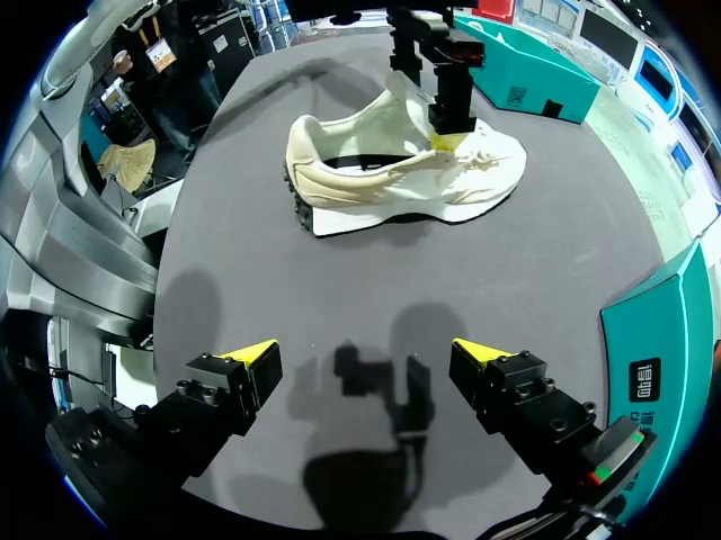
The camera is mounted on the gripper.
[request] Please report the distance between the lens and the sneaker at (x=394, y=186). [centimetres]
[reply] 20.3 cm.
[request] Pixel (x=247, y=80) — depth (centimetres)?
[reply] 49.8 cm, roughly.
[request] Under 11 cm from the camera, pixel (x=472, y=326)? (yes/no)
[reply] no
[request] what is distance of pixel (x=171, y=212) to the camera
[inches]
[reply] Looks like 24.1 in.
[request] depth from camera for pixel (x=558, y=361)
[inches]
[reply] About 7.2 in from the camera.
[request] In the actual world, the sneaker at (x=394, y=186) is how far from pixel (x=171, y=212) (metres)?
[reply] It's about 0.812 m.
